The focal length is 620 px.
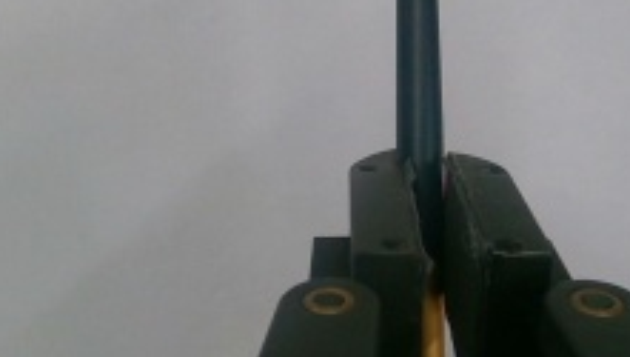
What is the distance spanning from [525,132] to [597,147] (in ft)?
0.065

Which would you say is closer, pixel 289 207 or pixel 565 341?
pixel 565 341

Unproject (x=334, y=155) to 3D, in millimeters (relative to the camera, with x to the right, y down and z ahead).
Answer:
(6, -6, 164)

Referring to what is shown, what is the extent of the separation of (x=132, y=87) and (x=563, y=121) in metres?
0.117

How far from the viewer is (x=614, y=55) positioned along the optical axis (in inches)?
6.75

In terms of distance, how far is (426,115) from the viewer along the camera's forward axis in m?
0.108

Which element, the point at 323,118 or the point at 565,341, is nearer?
the point at 565,341

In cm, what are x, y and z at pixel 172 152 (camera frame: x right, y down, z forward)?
(-3.7, -0.7, 16.5)

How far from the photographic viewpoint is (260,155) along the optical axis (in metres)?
0.164

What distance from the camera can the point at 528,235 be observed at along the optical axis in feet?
0.265

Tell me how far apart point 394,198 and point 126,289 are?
0.088 m

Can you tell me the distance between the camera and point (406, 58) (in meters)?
0.112

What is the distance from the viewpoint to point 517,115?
0.166 m

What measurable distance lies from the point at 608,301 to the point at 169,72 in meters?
0.133

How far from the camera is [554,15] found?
6.94 inches

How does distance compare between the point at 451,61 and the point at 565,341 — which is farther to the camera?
the point at 451,61

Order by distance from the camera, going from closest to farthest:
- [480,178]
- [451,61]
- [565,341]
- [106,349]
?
1. [565,341]
2. [480,178]
3. [106,349]
4. [451,61]

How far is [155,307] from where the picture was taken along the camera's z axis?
5.99 inches

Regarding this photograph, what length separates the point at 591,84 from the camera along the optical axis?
0.169 m

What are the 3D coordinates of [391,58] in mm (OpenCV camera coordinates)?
(22, -33, 173)

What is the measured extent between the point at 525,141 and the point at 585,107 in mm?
21

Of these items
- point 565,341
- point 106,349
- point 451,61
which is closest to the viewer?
point 565,341

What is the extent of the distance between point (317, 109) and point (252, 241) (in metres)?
0.040
